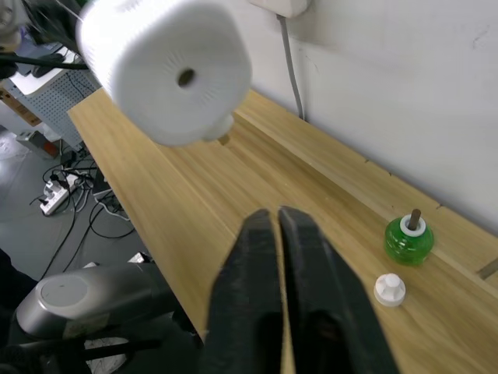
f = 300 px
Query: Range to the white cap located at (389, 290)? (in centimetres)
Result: 27.3 centimetres
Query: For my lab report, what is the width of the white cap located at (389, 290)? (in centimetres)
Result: 2.7 centimetres
